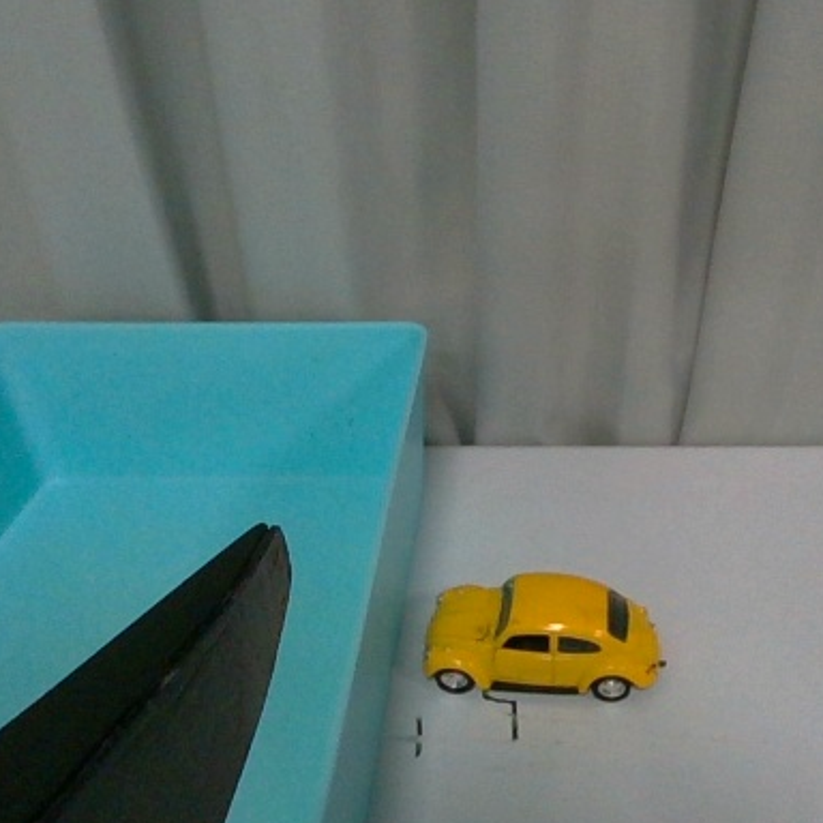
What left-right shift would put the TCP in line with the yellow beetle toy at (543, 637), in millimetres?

left 8 mm

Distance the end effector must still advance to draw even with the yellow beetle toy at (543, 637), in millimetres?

177 mm

